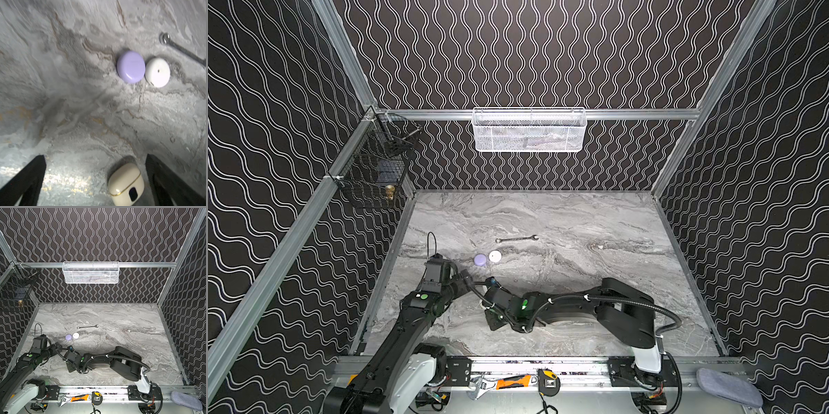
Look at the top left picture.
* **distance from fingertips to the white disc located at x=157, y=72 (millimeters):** 174
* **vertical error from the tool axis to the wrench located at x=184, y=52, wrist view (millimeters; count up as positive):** 55
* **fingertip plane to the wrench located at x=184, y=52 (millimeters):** 210
